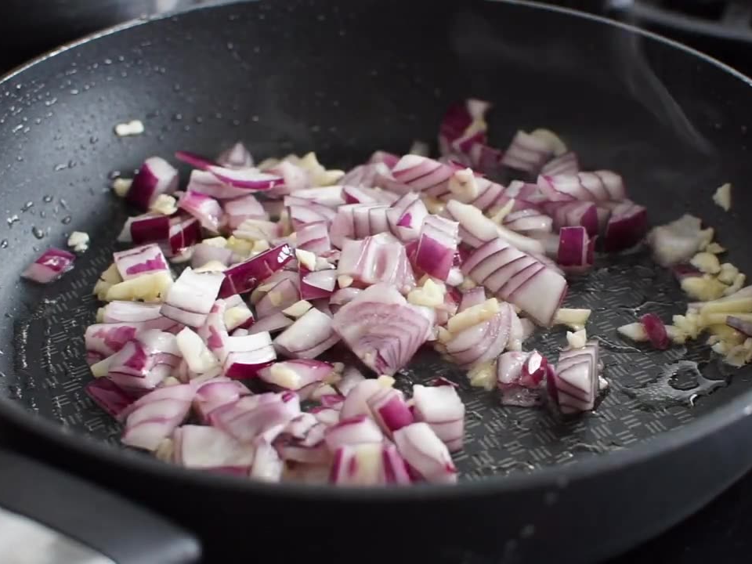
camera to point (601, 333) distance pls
38.0 cm.
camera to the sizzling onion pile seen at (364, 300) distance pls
36.9 cm.
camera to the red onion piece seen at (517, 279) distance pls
38.7 cm.
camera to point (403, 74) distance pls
45.2 cm.
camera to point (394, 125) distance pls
45.5 cm.
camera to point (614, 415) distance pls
35.5 cm.
